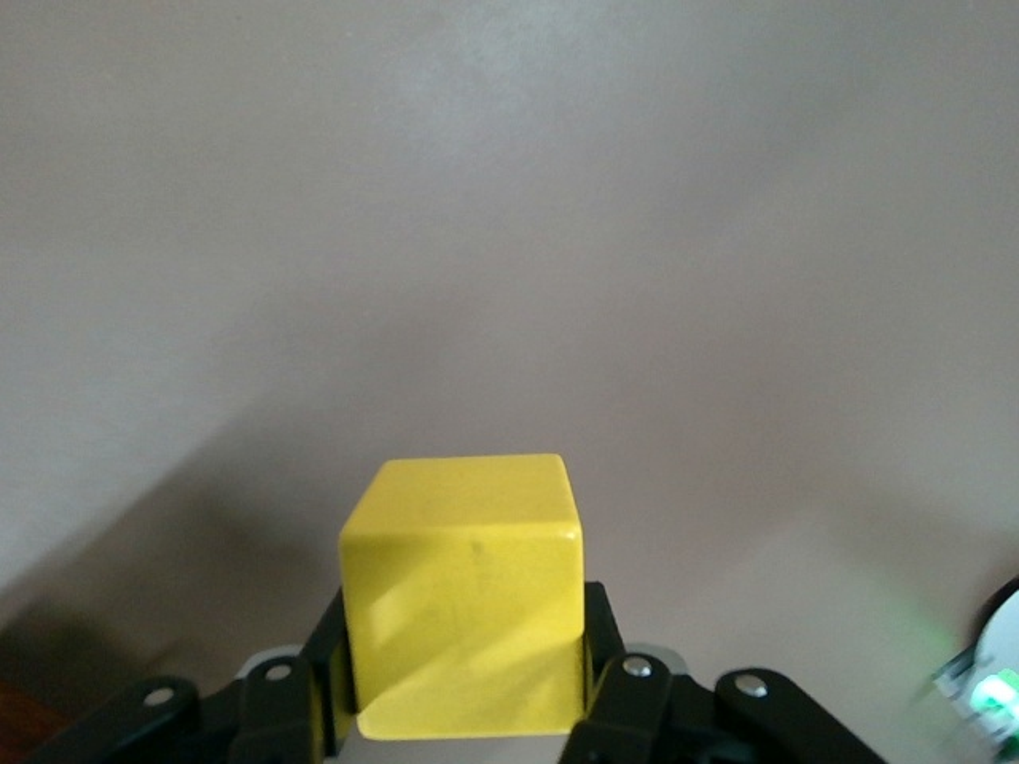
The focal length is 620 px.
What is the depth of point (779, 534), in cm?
50.6
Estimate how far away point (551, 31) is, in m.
0.377
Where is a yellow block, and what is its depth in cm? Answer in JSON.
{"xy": [462, 597], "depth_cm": 12.2}
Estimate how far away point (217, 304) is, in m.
0.387
